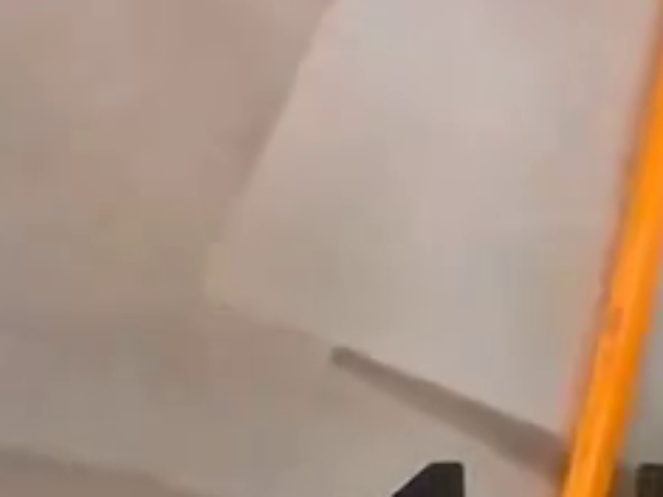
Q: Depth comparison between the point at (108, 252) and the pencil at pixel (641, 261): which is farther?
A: the pencil at pixel (641, 261)
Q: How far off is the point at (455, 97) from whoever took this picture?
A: 13.7 cm
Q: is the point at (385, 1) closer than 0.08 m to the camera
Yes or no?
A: no
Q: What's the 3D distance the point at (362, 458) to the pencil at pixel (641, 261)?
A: 5.6 cm
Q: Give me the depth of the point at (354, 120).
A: 13.3 cm
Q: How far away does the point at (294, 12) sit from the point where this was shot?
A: 12.8 cm
